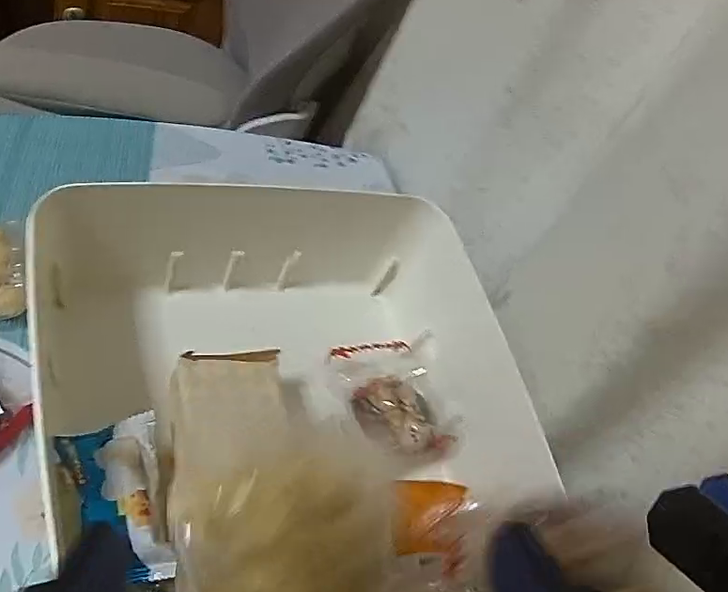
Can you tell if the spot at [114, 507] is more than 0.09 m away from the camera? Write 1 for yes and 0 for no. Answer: 1
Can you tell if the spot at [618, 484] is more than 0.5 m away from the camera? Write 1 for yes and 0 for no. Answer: 0
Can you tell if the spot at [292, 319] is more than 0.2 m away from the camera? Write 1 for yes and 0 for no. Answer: 1
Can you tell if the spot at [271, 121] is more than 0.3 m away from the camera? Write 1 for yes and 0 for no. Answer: 1
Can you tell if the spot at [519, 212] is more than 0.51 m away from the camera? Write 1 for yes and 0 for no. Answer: 0
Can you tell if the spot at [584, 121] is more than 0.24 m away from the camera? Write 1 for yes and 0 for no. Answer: 1
